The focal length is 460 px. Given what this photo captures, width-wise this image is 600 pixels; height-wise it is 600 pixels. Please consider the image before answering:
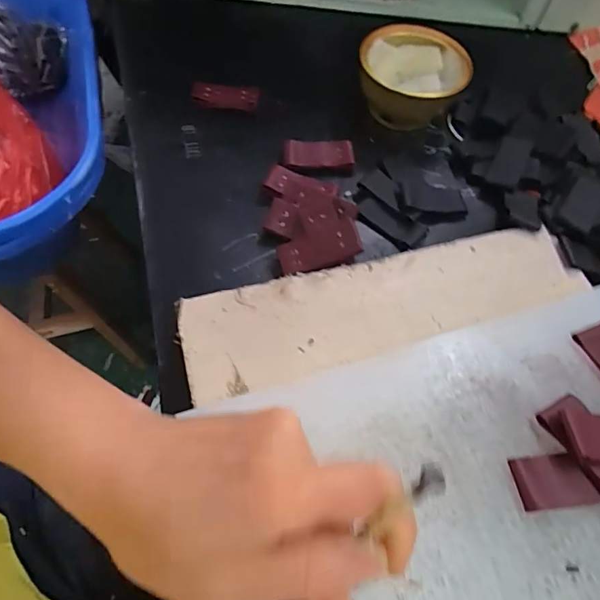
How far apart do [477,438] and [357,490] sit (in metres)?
0.13

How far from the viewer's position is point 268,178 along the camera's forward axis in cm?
39.2

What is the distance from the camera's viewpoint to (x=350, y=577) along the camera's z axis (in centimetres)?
16.0

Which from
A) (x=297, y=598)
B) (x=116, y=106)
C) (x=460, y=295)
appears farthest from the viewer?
(x=116, y=106)

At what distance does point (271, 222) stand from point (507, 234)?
187mm

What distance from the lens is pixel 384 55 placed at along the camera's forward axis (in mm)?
451

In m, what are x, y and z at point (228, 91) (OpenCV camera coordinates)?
(-0.071, -0.205, 0.449)

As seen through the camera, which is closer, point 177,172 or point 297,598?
point 297,598

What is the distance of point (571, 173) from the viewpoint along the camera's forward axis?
0.40 meters

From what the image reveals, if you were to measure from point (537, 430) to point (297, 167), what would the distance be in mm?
277

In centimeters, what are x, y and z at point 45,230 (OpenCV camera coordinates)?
(-23.3, -6.3, 41.8)

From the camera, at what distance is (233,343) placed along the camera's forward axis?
0.996ft

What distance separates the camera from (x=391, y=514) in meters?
0.16

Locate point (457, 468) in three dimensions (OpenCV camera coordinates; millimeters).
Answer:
(85, 91, 250)

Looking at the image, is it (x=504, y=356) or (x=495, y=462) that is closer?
(x=495, y=462)

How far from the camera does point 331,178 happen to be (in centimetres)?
40.7

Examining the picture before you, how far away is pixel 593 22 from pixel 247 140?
0.45 metres

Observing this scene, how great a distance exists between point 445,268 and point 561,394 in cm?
11.5

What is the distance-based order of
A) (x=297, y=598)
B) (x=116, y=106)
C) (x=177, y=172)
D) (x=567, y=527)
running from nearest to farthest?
(x=297, y=598)
(x=567, y=527)
(x=177, y=172)
(x=116, y=106)

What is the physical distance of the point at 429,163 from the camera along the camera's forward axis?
1.433 feet

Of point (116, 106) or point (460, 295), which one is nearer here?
point (460, 295)

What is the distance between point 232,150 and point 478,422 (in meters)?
0.31

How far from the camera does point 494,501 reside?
24.3 centimetres
